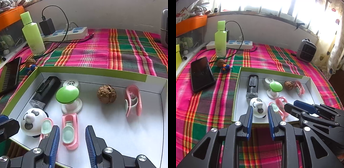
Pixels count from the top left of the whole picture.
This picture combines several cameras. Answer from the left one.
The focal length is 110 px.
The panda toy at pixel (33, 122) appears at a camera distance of six inches.
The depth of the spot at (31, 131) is five inches.
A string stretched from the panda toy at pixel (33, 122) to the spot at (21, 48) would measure eighteen inches.
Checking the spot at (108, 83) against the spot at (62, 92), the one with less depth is the spot at (62, 92).
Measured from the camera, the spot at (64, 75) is eight inches away.
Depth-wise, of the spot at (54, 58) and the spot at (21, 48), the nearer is the spot at (54, 58).
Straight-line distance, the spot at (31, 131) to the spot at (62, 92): three inches.
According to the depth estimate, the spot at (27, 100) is eight inches from the camera.
